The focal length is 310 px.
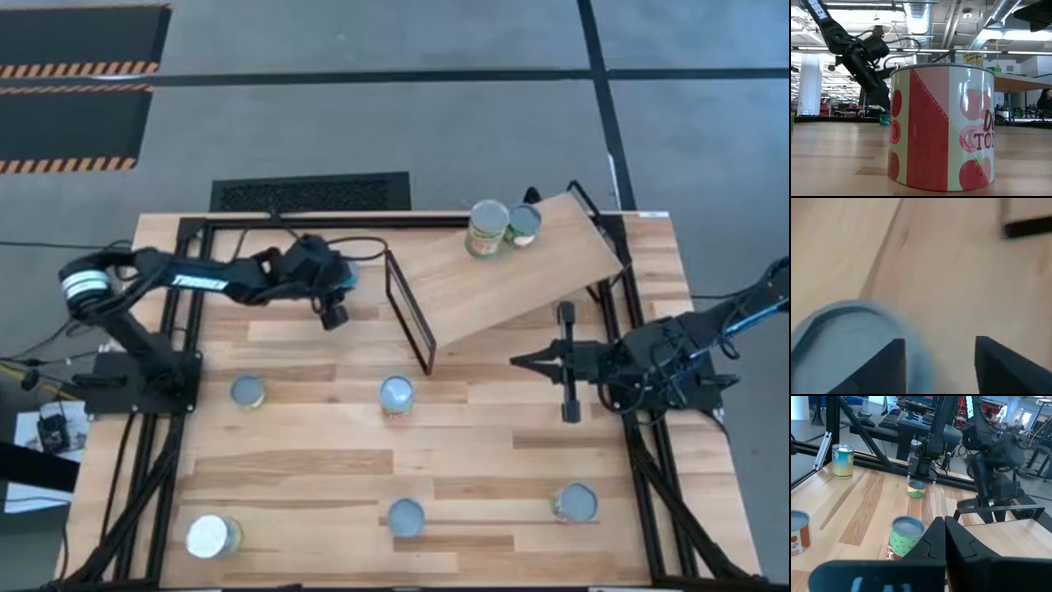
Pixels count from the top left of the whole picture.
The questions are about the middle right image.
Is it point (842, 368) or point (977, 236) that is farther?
point (977, 236)

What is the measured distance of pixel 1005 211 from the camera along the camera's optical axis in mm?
178

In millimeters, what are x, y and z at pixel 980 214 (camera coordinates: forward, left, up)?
(181, -34, 47)

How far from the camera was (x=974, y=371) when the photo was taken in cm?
14.9

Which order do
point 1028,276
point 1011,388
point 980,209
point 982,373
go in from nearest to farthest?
point 1011,388, point 982,373, point 1028,276, point 980,209

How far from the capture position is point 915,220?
0.19 meters

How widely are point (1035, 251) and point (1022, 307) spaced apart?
0.03 metres

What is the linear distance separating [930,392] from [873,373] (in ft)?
0.26

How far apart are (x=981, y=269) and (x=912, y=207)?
0.201 feet

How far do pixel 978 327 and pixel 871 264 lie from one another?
0.07 m

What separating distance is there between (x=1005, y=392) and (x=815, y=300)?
5.31 inches

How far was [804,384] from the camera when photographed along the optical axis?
5.35 inches

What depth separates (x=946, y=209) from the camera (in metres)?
0.19

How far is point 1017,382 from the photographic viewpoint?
73 millimetres

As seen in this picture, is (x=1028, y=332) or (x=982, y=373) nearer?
(x=982, y=373)

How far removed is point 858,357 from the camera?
0.14 m

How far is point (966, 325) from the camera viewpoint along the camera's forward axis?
0.16 metres

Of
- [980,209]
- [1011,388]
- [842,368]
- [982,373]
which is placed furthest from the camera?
[980,209]

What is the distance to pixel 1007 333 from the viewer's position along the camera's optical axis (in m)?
0.15

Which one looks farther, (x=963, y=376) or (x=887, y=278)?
(x=887, y=278)

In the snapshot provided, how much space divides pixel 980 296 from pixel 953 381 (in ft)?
0.15

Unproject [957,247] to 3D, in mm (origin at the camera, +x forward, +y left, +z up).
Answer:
(176, -20, 28)

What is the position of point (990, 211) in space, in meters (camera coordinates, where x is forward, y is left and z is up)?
(0.180, -0.040, 0.049)
